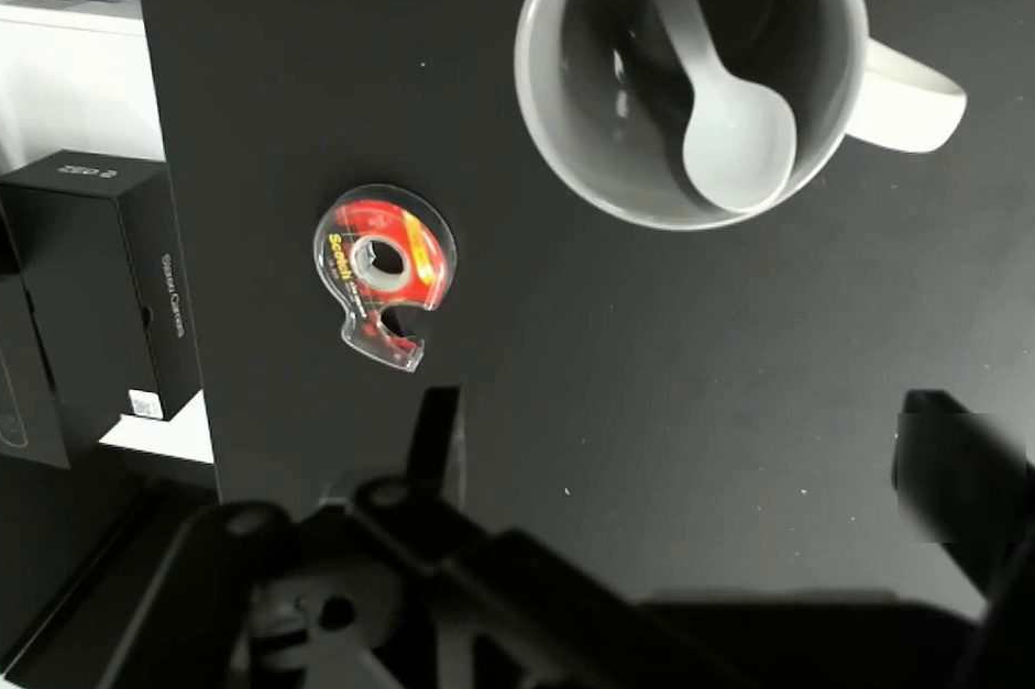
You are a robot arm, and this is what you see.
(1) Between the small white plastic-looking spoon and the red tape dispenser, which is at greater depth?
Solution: The red tape dispenser
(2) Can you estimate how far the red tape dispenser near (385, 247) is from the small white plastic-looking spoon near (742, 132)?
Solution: 22 centimeters
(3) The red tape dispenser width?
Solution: 6 centimeters
